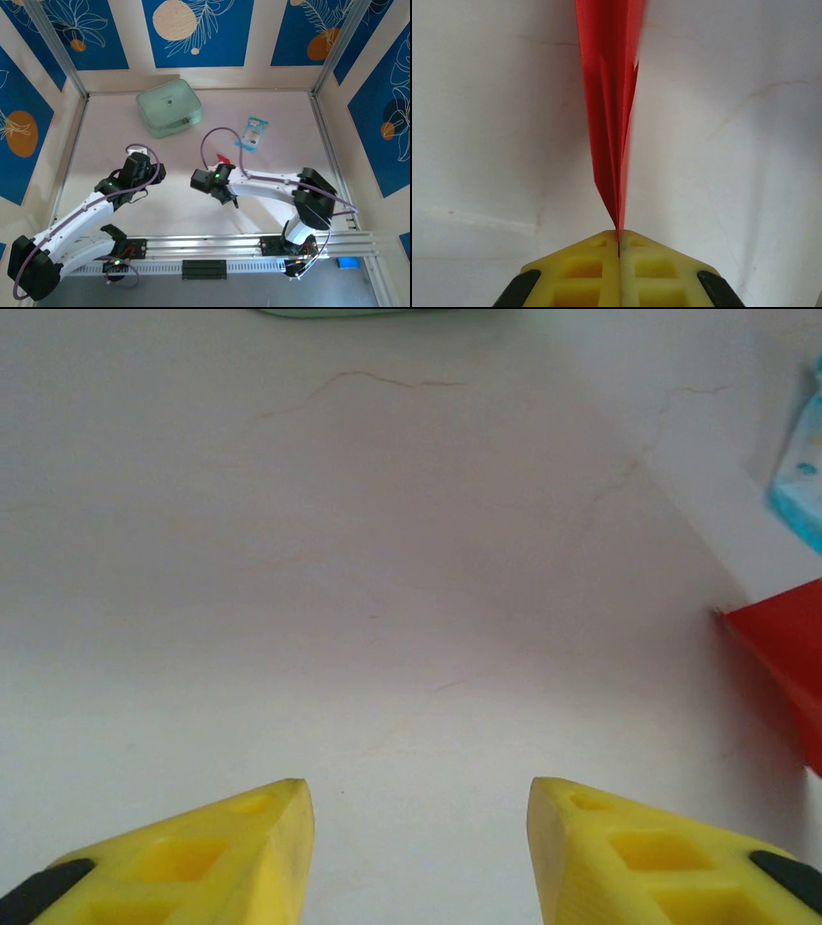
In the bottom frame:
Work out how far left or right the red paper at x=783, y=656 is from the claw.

203 mm to the right

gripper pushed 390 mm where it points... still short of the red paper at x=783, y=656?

no

